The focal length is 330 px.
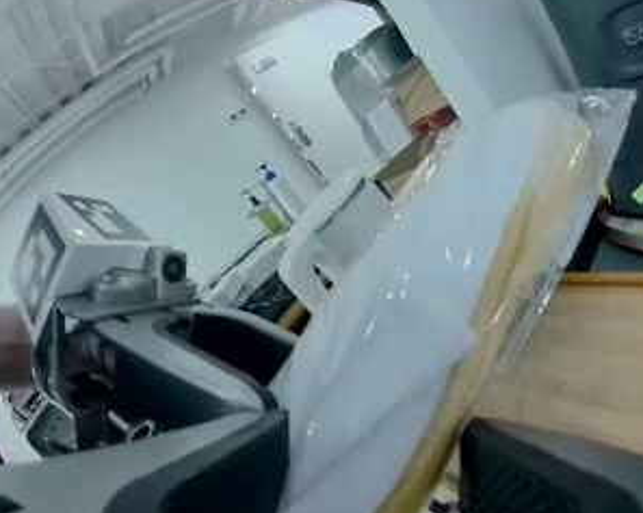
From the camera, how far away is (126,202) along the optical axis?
2874 mm

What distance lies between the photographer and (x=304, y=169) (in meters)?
3.382

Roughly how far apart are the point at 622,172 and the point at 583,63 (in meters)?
0.264

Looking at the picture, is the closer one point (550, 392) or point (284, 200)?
point (550, 392)

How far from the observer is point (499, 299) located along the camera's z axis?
82mm

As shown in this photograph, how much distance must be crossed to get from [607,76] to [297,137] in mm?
3147

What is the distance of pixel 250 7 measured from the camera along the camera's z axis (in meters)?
2.969

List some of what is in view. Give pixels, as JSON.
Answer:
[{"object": "slippers", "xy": [427, 284]}]

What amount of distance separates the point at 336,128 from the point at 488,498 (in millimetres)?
3705

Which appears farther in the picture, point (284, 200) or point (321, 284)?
point (284, 200)

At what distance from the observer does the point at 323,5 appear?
341.3 centimetres

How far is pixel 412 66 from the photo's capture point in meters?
1.183

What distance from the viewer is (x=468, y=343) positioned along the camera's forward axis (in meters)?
0.080

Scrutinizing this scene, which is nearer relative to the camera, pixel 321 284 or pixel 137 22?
pixel 321 284

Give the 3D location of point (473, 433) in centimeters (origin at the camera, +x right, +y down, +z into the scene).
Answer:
(3.8, 4.7, 7.3)

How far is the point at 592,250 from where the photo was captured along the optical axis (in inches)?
29.10

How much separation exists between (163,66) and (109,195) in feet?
4.249

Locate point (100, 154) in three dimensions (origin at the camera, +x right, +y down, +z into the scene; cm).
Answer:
(-207.8, -93.6, 279.1)
